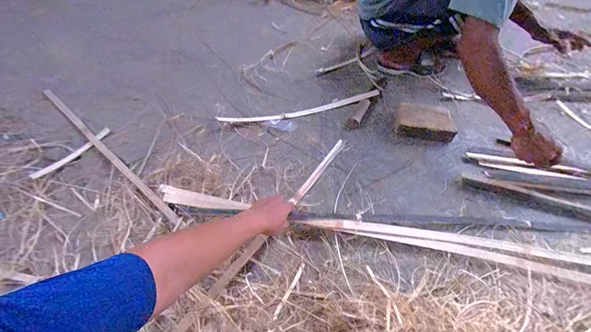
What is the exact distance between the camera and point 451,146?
0.874 meters

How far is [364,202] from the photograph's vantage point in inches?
30.00

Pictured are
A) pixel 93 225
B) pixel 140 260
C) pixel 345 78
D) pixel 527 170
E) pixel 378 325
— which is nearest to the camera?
pixel 140 260

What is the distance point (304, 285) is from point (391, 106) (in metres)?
0.620

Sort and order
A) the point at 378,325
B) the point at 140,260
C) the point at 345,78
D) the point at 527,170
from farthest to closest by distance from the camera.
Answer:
1. the point at 345,78
2. the point at 527,170
3. the point at 378,325
4. the point at 140,260

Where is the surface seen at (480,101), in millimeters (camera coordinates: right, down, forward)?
(615, -214, 980)

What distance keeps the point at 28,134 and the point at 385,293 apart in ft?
3.333

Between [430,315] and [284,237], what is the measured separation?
0.335m

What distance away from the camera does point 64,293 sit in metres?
0.278

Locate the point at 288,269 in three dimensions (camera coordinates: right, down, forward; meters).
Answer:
(-0.015, 0.230, 0.654)

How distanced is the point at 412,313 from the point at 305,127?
563 mm

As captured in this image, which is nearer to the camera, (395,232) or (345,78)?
(395,232)

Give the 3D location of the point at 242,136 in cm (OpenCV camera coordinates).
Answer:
(-15.6, -8.6, 86.1)

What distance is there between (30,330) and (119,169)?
22.10 inches

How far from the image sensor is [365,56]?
1.110 meters

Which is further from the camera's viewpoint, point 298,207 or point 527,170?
point 527,170

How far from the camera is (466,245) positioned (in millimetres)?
689

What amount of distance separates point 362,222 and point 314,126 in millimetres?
346

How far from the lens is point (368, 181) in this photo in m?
0.800

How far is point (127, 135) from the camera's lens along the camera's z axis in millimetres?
840

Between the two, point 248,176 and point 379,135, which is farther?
point 379,135

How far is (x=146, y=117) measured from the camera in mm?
873

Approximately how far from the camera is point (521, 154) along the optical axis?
2.397 ft
